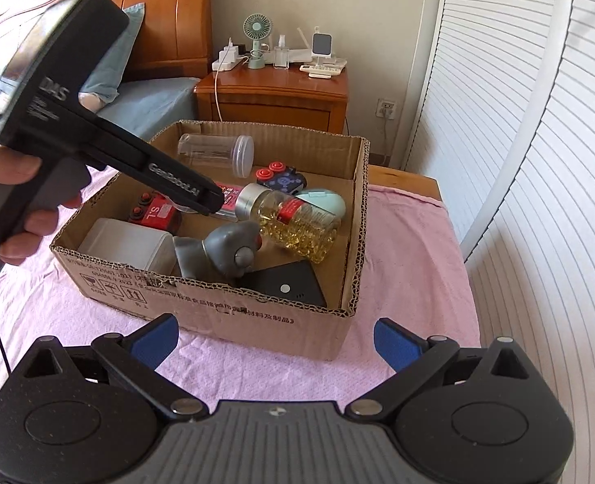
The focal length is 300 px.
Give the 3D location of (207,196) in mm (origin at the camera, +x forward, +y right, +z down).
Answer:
(159, -48, -25)

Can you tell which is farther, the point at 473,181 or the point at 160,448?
the point at 473,181

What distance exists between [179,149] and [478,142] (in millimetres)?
686

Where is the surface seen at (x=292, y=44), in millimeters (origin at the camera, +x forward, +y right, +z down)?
(1018, -8, -776)

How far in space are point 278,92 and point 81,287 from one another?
30.26 inches

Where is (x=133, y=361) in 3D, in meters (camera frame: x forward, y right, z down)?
(0.069, -0.044, 0.032)

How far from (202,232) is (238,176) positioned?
94 mm

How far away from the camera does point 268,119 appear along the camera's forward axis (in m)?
0.89

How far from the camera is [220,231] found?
23.2cm

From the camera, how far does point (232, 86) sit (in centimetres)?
81.7

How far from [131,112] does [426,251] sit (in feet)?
2.78

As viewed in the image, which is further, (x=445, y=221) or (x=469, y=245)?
(x=469, y=245)

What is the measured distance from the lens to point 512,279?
430 mm

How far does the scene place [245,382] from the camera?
0.22m

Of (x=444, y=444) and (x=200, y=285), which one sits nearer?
(x=444, y=444)

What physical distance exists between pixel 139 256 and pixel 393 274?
239 millimetres

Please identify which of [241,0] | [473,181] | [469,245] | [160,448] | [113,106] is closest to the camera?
[160,448]

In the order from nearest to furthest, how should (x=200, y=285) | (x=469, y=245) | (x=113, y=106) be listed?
(x=200, y=285), (x=469, y=245), (x=113, y=106)

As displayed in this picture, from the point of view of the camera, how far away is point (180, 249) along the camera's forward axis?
0.760 ft

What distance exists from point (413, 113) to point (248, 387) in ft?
4.18

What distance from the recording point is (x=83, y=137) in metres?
0.11

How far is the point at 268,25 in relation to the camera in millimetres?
845

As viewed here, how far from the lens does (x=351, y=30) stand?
0.96 m
